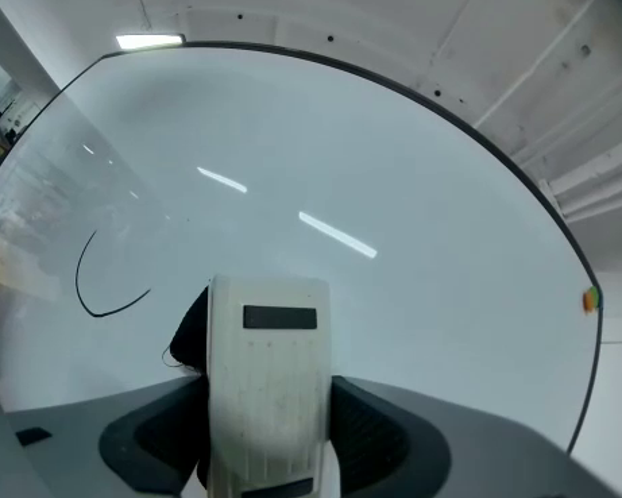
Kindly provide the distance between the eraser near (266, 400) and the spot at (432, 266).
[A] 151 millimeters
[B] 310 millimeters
[A]
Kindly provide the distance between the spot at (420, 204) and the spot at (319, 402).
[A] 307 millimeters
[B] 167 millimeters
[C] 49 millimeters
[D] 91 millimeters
[B]
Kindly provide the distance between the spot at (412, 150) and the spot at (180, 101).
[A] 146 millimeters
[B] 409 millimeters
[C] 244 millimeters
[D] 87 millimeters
[C]
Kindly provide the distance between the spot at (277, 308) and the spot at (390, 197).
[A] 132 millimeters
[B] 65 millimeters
[A]
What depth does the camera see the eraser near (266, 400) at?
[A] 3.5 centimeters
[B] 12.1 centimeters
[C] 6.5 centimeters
[C]
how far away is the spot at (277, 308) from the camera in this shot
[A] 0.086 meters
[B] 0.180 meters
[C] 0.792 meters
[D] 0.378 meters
[A]
